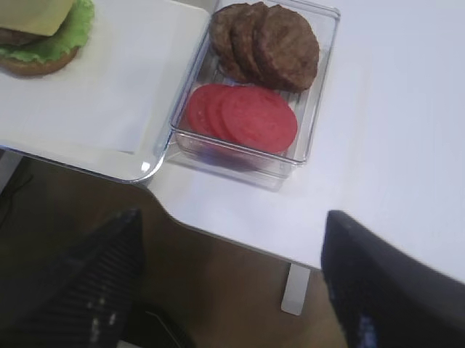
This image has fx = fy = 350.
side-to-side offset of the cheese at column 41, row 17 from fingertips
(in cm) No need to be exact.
19 centimeters left.

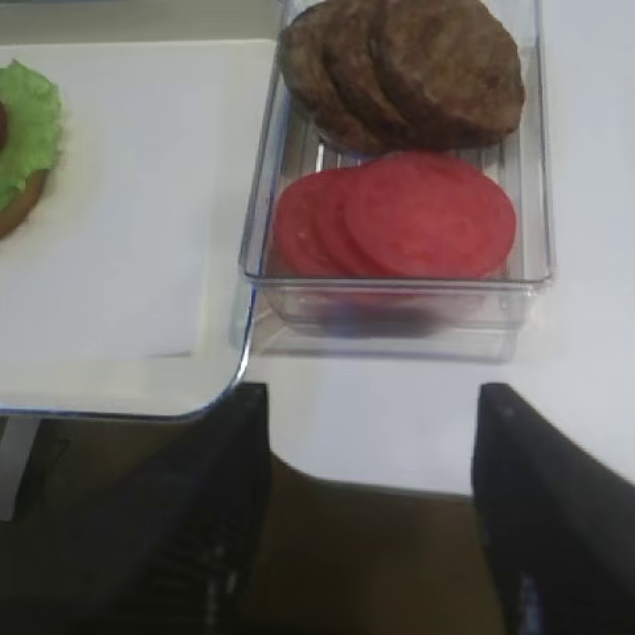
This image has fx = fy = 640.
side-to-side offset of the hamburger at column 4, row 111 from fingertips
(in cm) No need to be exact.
20 centimeters left.

